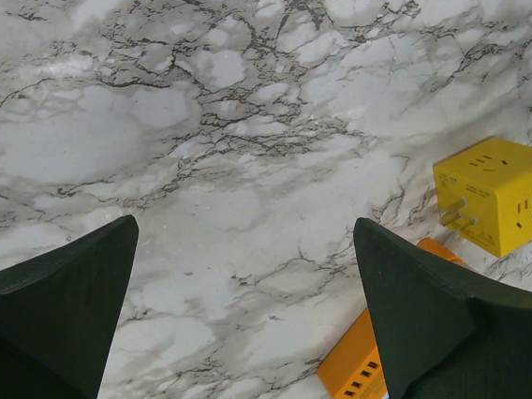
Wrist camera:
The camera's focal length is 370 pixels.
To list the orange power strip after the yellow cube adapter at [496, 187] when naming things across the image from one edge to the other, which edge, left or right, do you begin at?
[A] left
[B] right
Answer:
[B] right
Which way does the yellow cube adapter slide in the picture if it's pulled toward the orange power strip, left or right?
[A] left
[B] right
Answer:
[A] left
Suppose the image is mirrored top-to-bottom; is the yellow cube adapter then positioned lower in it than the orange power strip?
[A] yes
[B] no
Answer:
[A] yes
